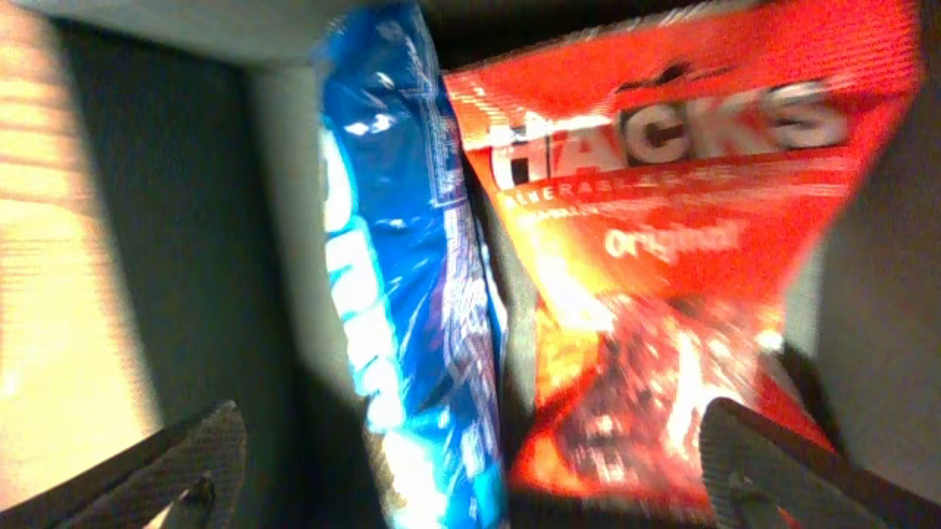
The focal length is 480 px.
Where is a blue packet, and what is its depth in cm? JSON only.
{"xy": [403, 252], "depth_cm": 13.9}
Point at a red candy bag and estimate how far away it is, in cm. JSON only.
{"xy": [674, 137], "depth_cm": 12.7}
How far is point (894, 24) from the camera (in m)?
0.113
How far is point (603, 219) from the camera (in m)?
0.134
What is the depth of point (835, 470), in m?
0.064
